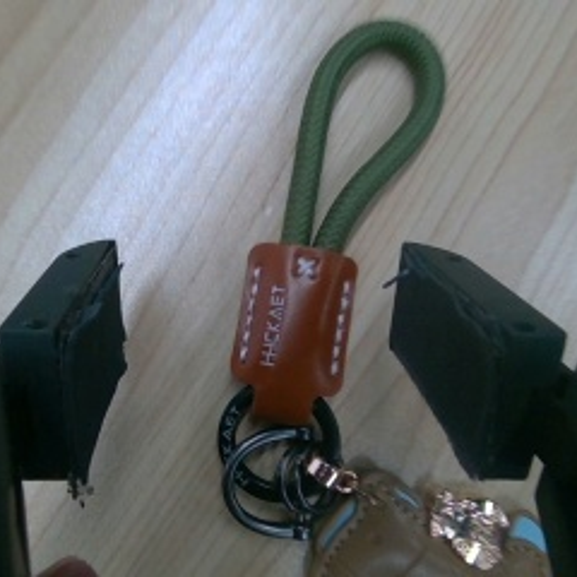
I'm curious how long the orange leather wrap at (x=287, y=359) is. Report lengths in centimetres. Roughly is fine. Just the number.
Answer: 4
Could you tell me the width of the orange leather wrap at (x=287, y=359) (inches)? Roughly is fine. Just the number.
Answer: 1
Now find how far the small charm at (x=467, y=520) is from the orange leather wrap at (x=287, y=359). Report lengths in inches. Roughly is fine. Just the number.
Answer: 2
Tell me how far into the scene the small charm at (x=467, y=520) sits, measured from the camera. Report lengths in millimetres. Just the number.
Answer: 121
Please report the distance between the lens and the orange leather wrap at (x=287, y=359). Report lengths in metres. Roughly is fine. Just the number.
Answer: 0.12
